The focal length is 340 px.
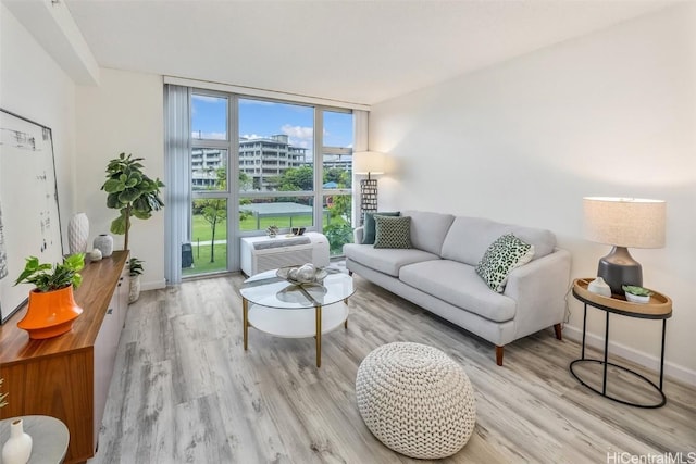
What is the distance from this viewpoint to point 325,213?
5.31 meters

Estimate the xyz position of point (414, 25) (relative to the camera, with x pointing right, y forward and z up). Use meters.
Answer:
(0.51, 2.58, 1.57)

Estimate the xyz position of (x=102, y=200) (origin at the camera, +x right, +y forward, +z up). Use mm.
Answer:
(-2620, 3617, 337)

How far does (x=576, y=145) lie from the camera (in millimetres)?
2797

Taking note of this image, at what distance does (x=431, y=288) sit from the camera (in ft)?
9.61

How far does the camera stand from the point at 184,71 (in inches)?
142

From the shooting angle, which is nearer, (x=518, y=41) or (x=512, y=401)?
(x=512, y=401)

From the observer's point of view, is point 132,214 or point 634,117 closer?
point 634,117

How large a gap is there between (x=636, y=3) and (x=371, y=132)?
3.49 m

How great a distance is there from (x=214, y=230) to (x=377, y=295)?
231 centimetres

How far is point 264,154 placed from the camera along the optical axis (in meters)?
4.71

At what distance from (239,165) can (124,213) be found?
61.1 inches

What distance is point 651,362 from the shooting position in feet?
7.93

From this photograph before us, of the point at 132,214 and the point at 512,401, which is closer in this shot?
the point at 512,401

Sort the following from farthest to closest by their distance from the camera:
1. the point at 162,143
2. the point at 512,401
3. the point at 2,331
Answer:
the point at 162,143
the point at 512,401
the point at 2,331

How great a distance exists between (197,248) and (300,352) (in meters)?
2.52

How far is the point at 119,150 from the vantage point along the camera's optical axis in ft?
12.0

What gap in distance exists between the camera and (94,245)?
3.03m

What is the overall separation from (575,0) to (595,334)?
2457mm

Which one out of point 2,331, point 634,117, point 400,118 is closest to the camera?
point 2,331

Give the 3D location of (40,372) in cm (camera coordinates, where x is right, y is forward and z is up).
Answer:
(-126, 139, -58)

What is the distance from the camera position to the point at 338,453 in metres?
1.63

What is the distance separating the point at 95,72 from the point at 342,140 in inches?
123
